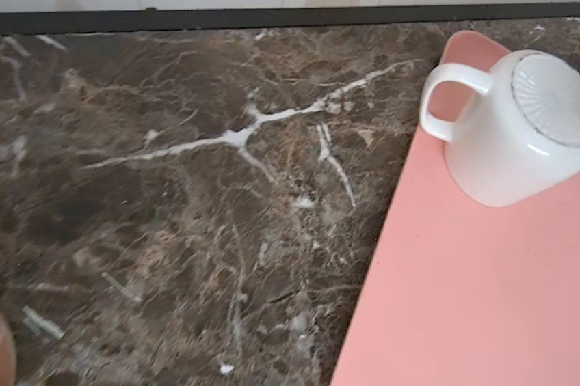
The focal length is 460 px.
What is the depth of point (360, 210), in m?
0.345
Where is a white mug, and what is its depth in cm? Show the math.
Position in the image: (524, 136)
Opposite edges: (490, 70), (542, 190)
Span in pixels = sqrt((542 - 490)^2 + (190 - 70)^2) = 131 px
Physical span ≈ 8.9 cm
Depth = focal length * physical span / span in pixels = 460 * 8.9 / 131 = 31.3 cm
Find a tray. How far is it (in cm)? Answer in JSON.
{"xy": [520, 316], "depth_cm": 34.8}
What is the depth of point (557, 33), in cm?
50.6
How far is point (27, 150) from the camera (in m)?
0.290
